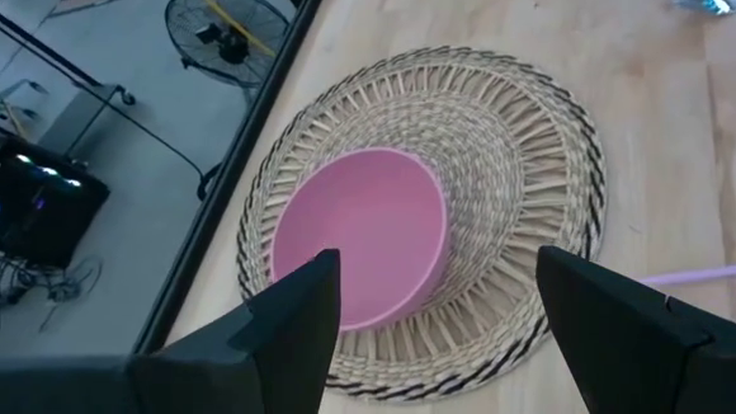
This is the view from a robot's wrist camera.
Q1. The fork: how do the jaws need to move on all three axes to get there, in cm? Use a full sentence.
A1. The three-part move needed to put the fingertips on the fork is 28.5 centimetres to the right, 8.8 centimetres up and 31.6 centimetres forward.

